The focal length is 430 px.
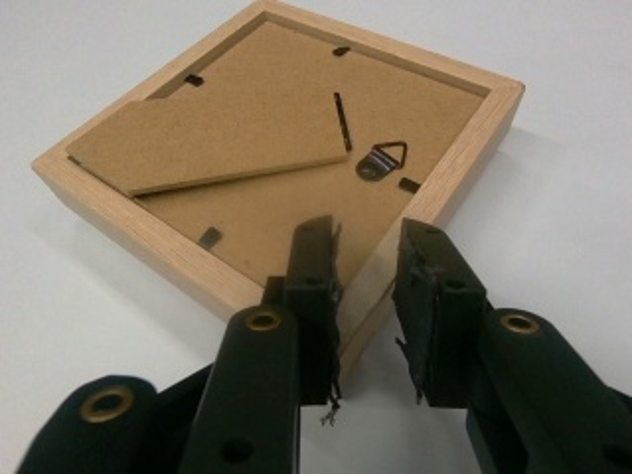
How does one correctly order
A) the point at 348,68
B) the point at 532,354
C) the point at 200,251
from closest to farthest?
the point at 532,354, the point at 200,251, the point at 348,68

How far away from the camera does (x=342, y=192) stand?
11.5 centimetres

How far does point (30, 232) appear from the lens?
16.5 cm

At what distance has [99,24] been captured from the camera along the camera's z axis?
247mm

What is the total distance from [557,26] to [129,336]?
0.243 meters

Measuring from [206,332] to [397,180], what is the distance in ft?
0.250

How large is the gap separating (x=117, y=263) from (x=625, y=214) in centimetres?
18.2

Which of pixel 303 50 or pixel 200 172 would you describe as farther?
pixel 303 50

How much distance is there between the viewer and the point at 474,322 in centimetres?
7.2

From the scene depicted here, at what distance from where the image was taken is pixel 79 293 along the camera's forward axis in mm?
148

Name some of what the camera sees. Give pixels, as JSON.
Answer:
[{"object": "small metal hanger", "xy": [382, 158]}]

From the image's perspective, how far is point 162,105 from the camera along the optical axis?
0.465 ft

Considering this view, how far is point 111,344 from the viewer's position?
13.7 cm

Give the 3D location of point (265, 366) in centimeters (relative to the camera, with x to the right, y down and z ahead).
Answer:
(-0.7, 1.8, 6.1)

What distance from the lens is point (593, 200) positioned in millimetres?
155

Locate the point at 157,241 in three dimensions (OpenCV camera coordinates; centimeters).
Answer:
(-3.8, 0.1, 10.4)

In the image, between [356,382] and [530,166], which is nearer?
[356,382]

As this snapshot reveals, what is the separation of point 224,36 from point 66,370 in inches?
5.19
